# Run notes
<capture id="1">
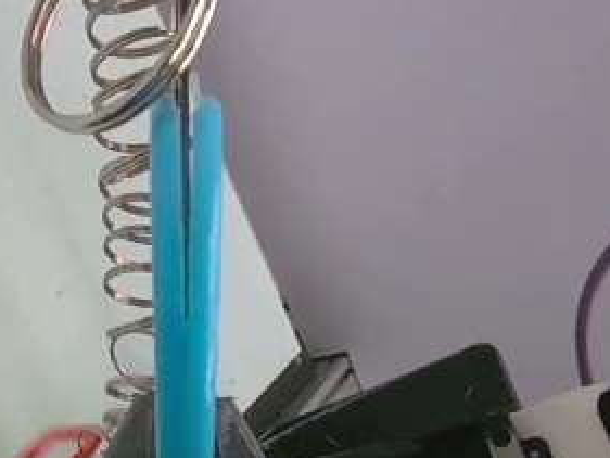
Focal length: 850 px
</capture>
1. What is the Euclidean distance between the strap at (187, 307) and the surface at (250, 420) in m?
0.628 meters
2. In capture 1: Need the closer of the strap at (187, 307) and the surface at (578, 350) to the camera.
The strap at (187, 307)
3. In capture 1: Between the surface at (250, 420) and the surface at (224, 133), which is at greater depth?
The surface at (224, 133)
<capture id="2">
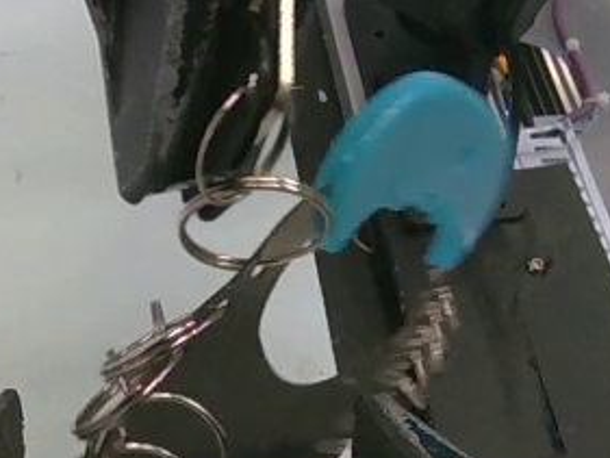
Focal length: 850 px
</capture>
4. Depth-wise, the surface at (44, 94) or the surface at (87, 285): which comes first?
The surface at (87, 285)
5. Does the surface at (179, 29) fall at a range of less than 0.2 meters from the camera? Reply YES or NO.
YES
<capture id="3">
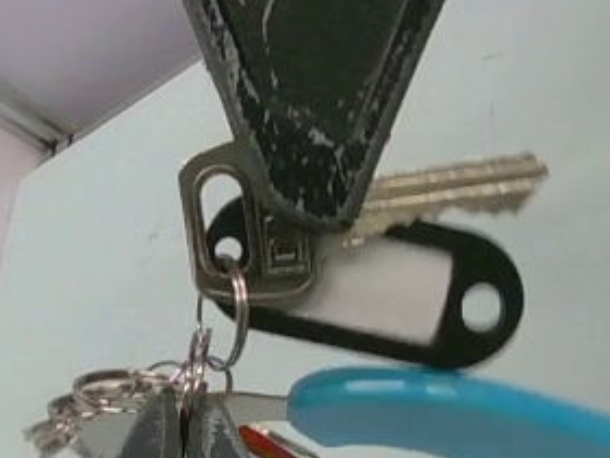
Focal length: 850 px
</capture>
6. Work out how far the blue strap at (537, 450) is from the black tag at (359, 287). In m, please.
0.046 meters
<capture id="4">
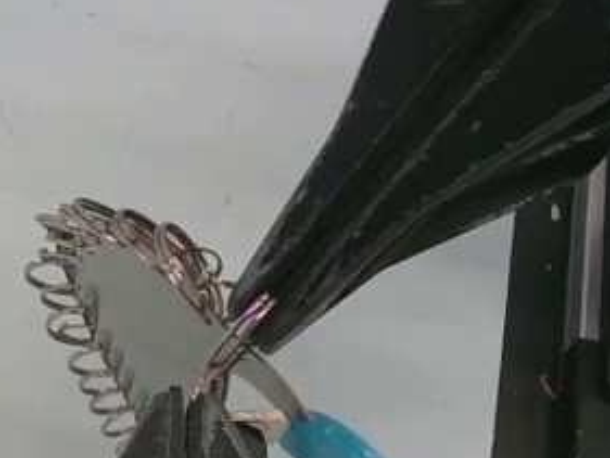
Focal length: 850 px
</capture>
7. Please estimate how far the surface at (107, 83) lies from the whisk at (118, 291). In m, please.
0.364 meters
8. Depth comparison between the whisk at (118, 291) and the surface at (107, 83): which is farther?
The surface at (107, 83)
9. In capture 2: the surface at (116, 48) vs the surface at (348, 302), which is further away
The surface at (348, 302)
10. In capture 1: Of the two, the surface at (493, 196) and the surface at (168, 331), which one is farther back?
The surface at (493, 196)
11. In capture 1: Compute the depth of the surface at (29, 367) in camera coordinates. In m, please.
0.499 meters
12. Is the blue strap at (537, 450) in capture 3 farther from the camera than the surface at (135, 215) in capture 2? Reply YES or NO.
NO
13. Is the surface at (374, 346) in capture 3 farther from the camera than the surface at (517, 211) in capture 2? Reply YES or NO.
NO
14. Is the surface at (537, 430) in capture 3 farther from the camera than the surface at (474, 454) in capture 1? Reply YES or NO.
NO
